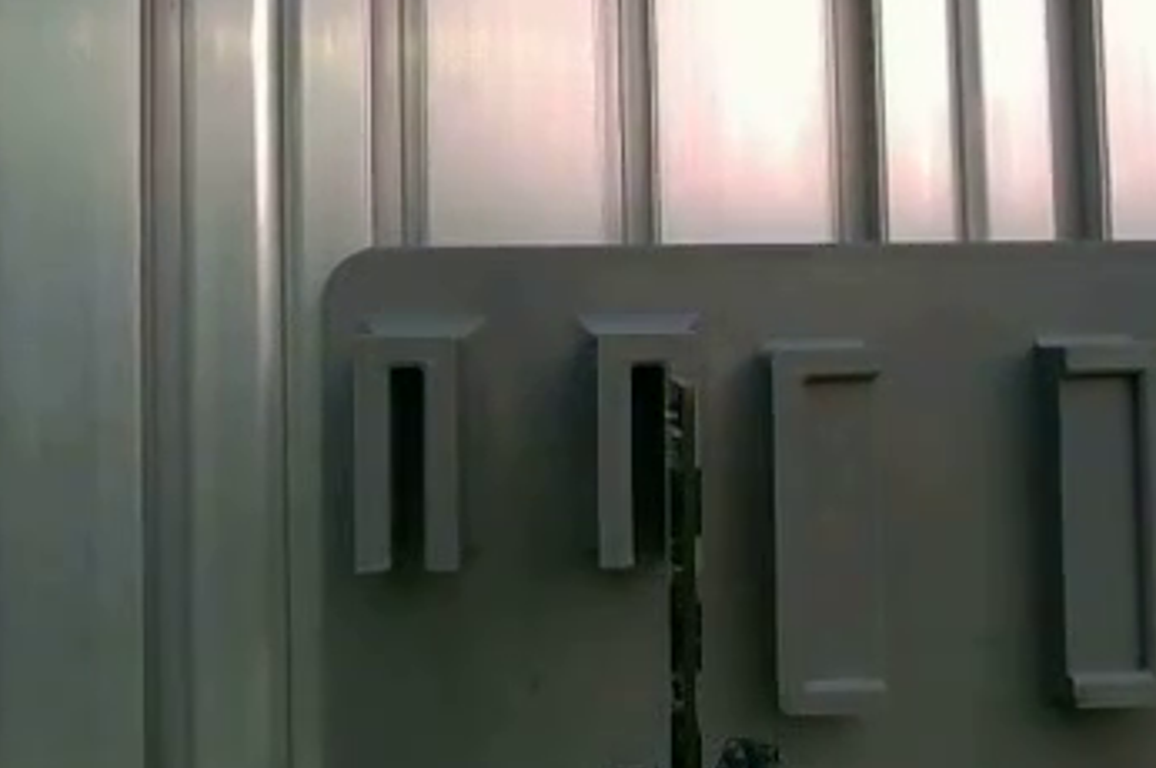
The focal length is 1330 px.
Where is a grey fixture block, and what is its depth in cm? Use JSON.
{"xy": [1107, 385], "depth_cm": 21.5}
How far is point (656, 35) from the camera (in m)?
0.228
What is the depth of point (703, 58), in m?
0.228
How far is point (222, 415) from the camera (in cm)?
22.2
